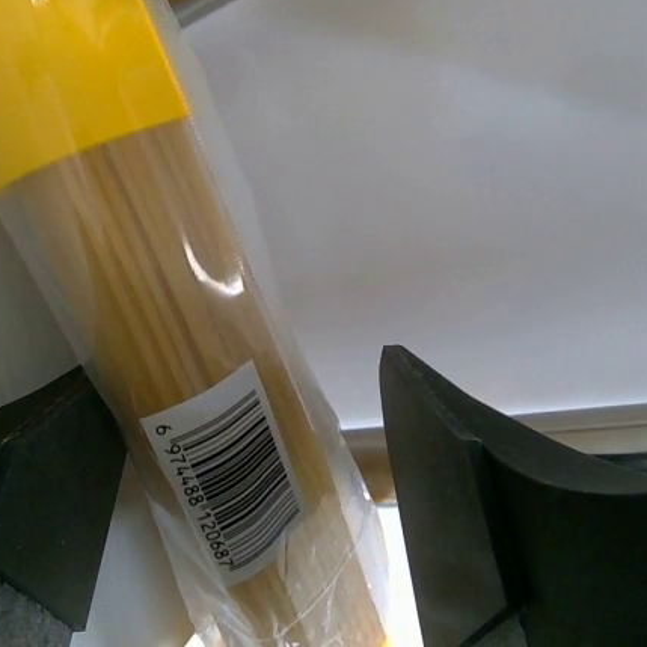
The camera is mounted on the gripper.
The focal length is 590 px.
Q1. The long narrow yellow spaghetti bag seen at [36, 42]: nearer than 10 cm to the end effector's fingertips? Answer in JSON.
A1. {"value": true}

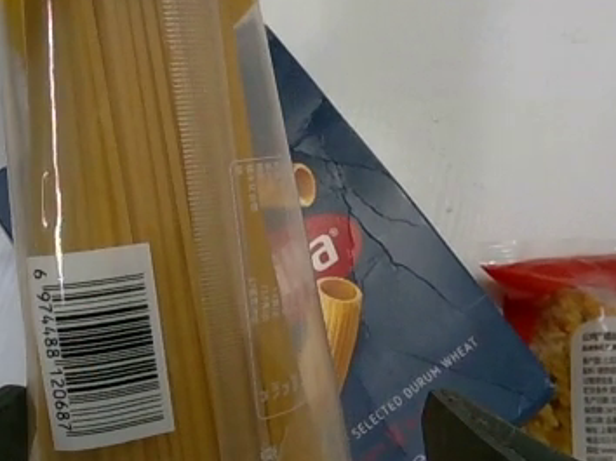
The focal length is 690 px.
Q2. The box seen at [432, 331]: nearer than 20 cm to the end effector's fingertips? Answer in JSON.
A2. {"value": true}

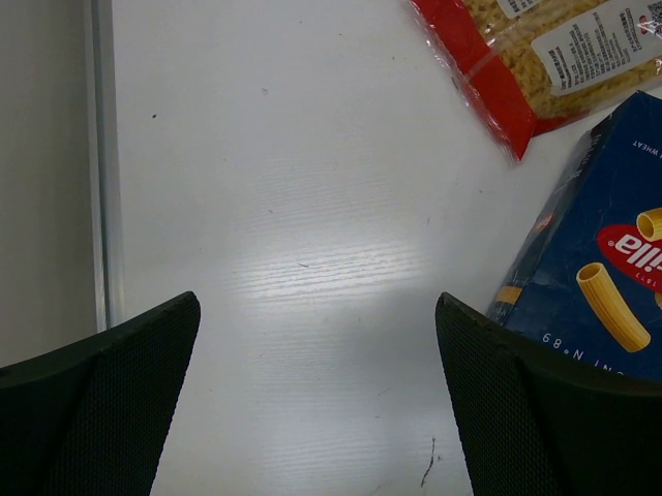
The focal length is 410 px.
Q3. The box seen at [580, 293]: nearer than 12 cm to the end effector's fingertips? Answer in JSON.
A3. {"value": false}

